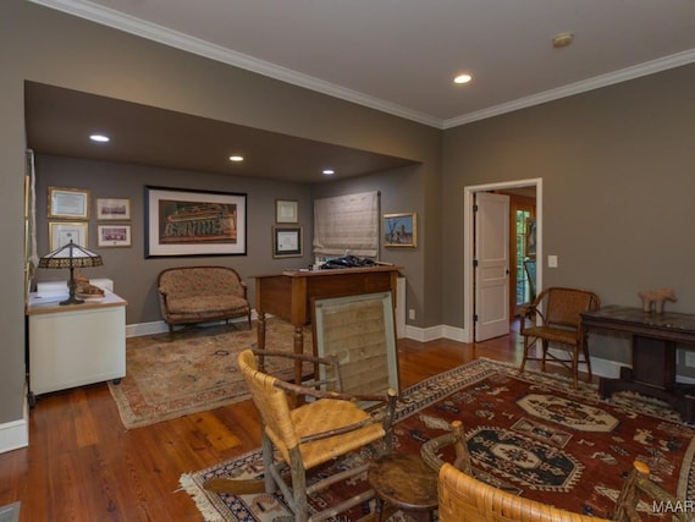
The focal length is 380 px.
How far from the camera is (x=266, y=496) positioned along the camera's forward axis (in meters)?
1.98

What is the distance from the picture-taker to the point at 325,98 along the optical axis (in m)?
3.84

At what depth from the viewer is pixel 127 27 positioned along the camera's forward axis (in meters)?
2.67

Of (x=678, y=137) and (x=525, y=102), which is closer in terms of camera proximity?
(x=678, y=137)

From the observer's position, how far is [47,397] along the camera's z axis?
319 centimetres

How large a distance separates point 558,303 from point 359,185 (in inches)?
130

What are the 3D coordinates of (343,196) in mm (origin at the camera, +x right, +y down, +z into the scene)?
(-65, -1087, 6336)

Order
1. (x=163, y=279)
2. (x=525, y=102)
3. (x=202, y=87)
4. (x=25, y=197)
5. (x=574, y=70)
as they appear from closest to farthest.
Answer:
(x=25, y=197), (x=202, y=87), (x=574, y=70), (x=525, y=102), (x=163, y=279)

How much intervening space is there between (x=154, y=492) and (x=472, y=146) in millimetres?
4740

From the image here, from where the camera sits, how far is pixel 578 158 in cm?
397

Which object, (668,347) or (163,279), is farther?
(163,279)

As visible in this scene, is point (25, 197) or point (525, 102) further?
point (525, 102)

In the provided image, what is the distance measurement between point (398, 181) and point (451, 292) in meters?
1.71

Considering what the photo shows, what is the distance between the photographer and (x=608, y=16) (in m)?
2.73

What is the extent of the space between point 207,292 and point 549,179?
4.83m

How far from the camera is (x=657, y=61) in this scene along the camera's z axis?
3409mm

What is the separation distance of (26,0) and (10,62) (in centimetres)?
41

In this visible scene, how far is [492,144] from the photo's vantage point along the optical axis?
464 centimetres

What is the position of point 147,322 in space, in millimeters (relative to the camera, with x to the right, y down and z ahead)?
(-2913, 887, 5432)

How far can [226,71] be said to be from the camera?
10.4ft

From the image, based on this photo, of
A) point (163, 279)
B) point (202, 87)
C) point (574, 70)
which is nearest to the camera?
point (202, 87)

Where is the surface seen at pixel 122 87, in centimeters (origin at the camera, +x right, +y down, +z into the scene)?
(-162, -125, 270)

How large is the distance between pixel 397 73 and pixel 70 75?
8.64ft
